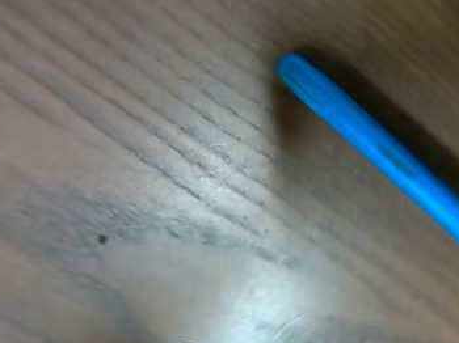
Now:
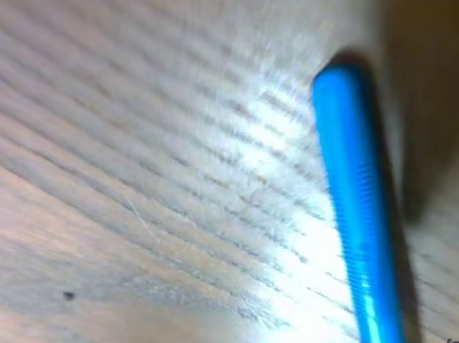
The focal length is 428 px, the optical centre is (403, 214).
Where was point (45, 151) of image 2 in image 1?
[118, 99]
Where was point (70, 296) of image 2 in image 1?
[103, 239]
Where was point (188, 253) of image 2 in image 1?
[222, 194]
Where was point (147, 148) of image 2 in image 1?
[207, 100]
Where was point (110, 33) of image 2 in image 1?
[198, 9]
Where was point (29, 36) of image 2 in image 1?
[133, 7]
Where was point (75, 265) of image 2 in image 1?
[116, 206]
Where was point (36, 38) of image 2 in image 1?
[138, 9]
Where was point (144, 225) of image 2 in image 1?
[189, 168]
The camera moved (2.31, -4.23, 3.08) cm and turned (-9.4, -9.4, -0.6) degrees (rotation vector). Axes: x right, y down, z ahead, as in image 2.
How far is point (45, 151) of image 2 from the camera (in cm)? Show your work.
In image 1: (118, 99)
Lens distortion: too large to triangulate
Depth: about 10.4 cm
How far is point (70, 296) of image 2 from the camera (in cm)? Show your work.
In image 1: (103, 239)
Lens distortion: too large to triangulate
Depth: about 12.8 cm
